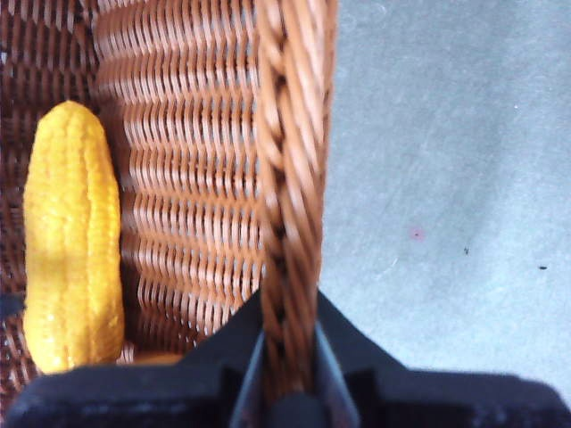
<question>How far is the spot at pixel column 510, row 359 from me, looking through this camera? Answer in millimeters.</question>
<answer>~306 mm</answer>
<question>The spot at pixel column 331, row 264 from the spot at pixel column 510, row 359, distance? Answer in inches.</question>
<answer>~6.0 in</answer>
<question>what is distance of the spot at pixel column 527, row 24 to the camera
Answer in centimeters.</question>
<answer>~30.0 cm</answer>
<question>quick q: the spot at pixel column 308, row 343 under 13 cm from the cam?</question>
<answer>yes</answer>
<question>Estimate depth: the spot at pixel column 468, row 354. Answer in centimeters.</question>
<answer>~31.1 cm</answer>
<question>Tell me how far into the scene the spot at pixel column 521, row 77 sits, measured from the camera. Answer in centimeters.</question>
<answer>~30.1 cm</answer>
